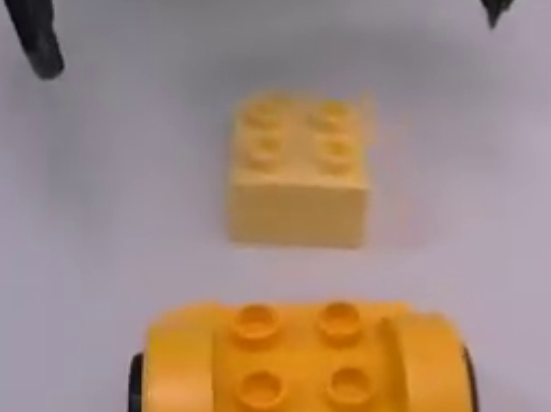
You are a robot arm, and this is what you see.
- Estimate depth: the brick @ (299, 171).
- Estimated at 200 mm.
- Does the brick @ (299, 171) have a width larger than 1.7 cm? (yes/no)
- Yes.
